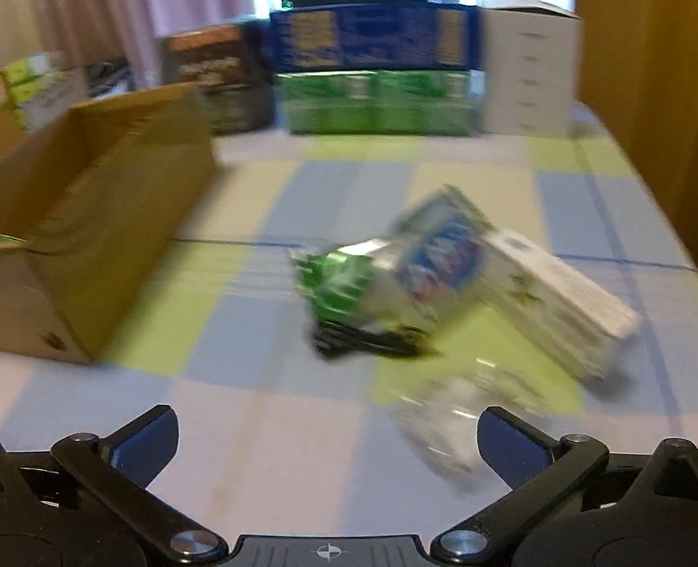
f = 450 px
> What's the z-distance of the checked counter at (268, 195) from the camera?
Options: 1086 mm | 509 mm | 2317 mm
509 mm
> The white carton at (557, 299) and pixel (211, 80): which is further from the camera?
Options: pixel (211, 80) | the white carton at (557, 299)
pixel (211, 80)
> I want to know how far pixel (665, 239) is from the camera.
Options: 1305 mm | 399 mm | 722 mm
399 mm
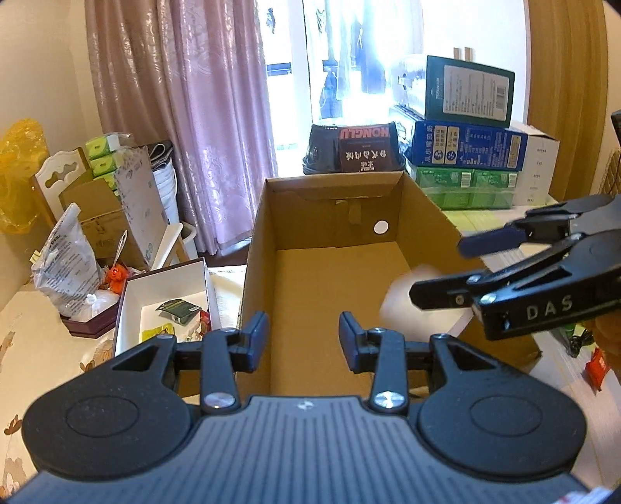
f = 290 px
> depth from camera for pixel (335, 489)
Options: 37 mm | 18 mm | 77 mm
37 mm
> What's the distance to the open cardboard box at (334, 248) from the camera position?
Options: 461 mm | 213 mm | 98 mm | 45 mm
461 mm
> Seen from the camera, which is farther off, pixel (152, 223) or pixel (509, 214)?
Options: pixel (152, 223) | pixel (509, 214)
pixel (152, 223)
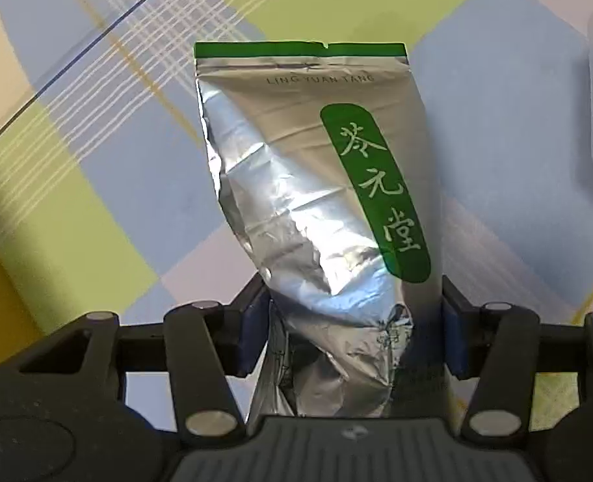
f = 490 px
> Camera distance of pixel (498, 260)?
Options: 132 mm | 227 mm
227 mm
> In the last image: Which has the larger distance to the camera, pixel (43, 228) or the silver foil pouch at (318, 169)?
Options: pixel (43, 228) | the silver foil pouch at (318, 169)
pixel (43, 228)
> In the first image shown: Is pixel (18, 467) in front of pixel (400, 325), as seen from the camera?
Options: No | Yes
Yes
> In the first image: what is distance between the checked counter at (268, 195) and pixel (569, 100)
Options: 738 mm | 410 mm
410 mm
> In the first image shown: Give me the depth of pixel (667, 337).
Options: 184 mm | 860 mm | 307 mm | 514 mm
307 mm
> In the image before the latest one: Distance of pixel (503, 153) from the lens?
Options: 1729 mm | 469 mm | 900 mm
469 mm
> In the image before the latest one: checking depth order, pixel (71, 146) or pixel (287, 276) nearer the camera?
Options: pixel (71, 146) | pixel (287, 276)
pixel (287, 276)
